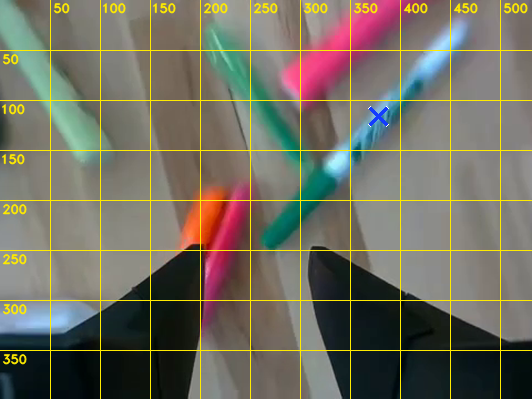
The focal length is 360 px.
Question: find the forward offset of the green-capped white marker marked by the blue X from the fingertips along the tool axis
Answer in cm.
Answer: 7

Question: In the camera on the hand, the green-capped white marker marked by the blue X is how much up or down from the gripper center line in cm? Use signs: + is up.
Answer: +4

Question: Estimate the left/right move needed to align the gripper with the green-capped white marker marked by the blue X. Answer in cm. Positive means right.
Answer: +6

